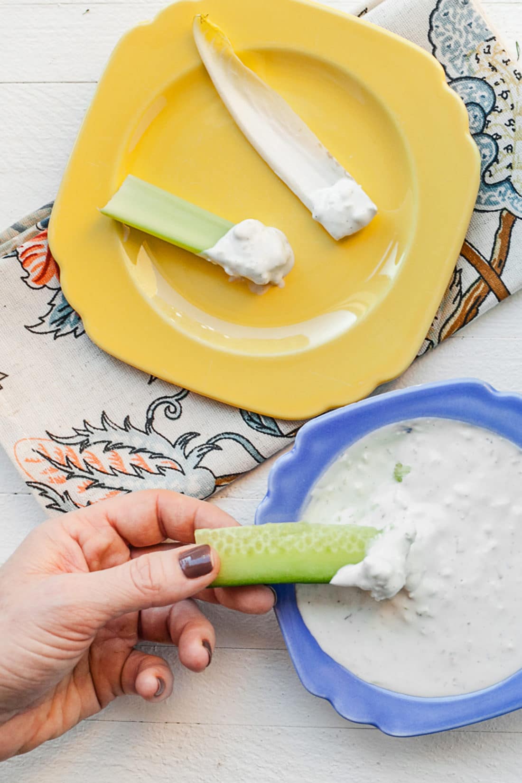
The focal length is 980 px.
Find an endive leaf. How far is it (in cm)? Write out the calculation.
Pixel: (283, 138)
Edges: (192, 26), (358, 228)
Size in pixels = sqrt((358 - 192)^2 + (228 - 26)^2) = 261 px
True size ≈ 12.5 cm
Distance from the camera = focal length * true size / size in pixels = 980 * 12.5 / 261 = 46.9 cm
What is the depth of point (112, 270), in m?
0.475
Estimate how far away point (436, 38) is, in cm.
46.7
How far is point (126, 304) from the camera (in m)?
0.475
